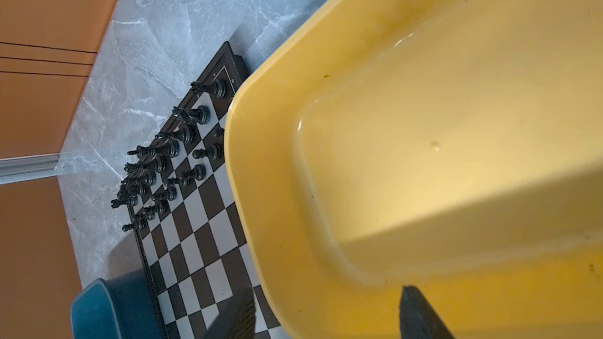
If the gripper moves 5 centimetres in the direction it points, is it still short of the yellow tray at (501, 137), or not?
yep
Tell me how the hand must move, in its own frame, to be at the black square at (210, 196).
11.5 centimetres left, 11.1 centimetres down and 19.0 centimetres forward
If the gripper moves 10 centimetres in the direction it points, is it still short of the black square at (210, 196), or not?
yep
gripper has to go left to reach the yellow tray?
nope
